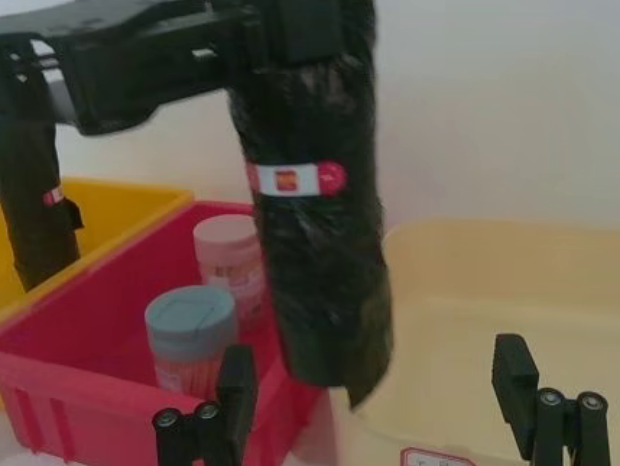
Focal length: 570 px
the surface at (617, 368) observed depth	38.6 cm
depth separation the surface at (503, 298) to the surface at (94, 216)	10.8 cm
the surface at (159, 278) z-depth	46.4 cm
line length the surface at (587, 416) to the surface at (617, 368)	29.3 cm
